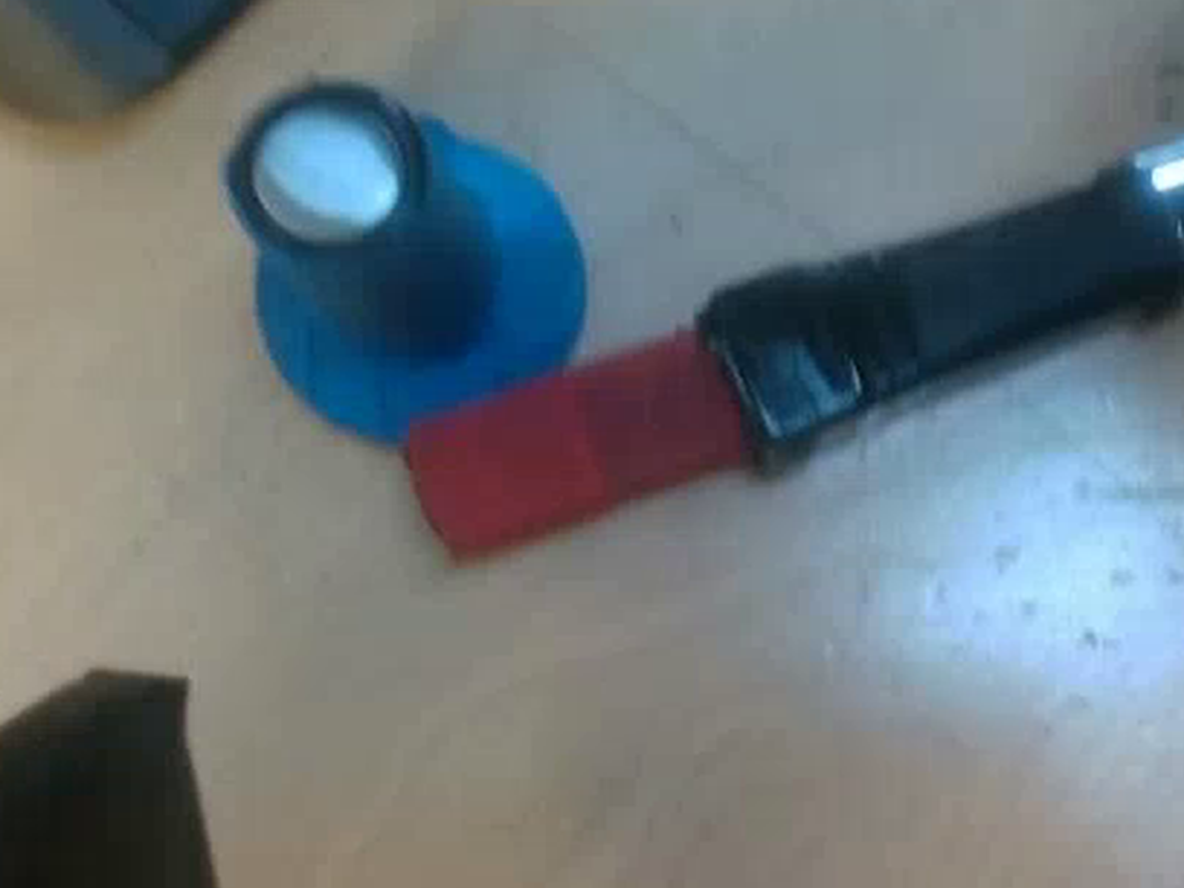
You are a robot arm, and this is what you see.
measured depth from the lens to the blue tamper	0.230 meters.
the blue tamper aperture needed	0.047 meters.
